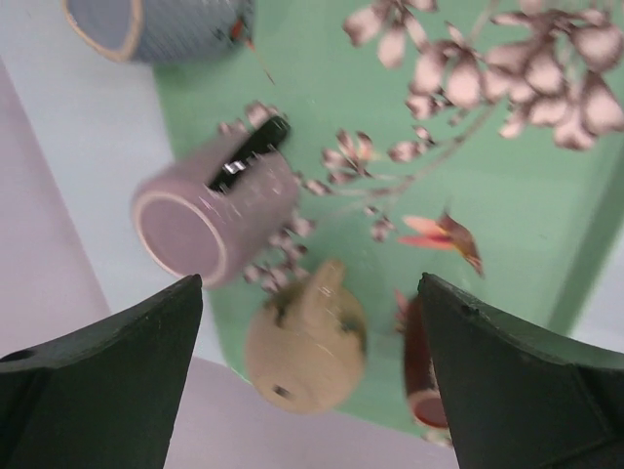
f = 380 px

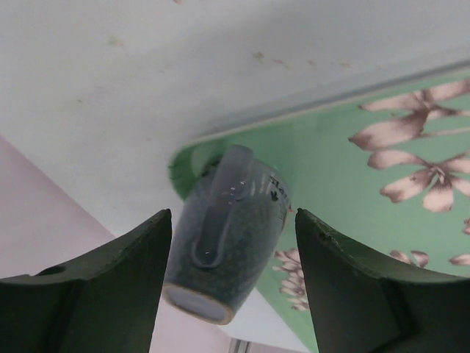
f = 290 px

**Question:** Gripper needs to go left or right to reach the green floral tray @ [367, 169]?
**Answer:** Right

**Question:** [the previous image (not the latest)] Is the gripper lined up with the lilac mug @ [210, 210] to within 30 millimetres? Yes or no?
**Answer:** No

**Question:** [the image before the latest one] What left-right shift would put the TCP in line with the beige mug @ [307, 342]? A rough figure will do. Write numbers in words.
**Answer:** Left four millimetres

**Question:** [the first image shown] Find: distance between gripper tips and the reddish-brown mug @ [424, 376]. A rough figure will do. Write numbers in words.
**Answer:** One hundred forty millimetres

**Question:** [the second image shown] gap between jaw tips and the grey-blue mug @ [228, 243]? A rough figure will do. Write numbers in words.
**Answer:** Sixteen millimetres

